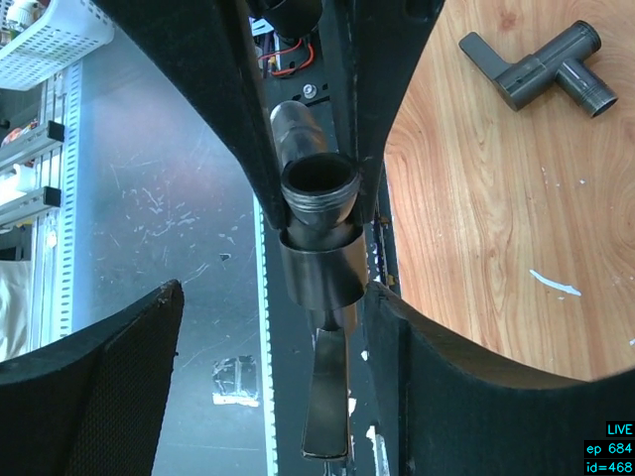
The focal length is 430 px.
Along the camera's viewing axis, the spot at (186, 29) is 7.1 cm out.
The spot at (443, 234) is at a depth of 34.8 cm.
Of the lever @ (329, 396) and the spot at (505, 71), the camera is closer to the lever @ (329, 396).
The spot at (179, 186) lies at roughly 50.9 cm from the camera.
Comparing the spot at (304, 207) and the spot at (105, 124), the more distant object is the spot at (105, 124).
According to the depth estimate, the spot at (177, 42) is 7.3 cm from the camera.
